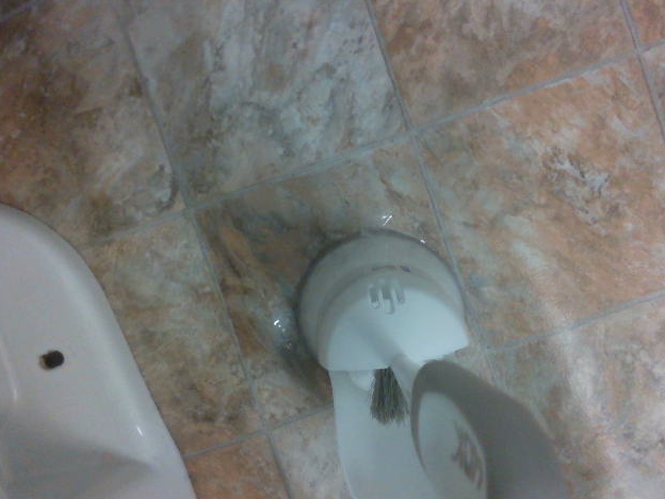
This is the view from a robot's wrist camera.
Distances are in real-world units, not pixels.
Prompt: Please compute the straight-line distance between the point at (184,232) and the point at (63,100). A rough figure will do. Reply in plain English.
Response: The point at (184,232) and the point at (63,100) sit about 134 mm from each other.

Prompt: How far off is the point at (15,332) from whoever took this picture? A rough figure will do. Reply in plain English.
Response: The range from the camera to the point at (15,332) is 505 mm.

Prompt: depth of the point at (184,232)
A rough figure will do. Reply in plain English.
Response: The range from the camera to the point at (184,232) is 507 mm.

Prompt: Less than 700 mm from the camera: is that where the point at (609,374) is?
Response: Yep.

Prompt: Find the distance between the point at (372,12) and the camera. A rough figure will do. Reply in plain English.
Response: Measured from the camera, the point at (372,12) is 487 mm away.

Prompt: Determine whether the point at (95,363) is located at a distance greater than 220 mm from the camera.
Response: Yep.

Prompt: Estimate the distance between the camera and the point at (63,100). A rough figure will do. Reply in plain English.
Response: In camera coordinates, the point at (63,100) has a depth of 494 mm.

